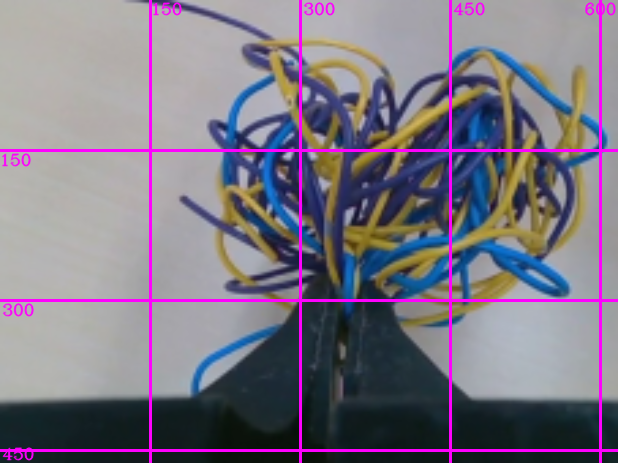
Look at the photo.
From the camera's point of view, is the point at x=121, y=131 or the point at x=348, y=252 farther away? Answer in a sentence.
I'd go with the point at x=121, y=131.
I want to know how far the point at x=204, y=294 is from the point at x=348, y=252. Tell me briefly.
Close to 128 mm.
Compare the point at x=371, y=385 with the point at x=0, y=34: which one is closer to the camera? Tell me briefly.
The point at x=371, y=385, it seems.
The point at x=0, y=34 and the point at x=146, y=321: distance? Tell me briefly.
~139 mm
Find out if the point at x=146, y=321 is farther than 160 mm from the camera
yes
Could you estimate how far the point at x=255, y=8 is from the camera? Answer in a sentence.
That's 276 mm.
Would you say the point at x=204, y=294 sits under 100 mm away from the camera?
no
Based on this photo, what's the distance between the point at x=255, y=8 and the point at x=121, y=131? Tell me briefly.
82 mm or so.
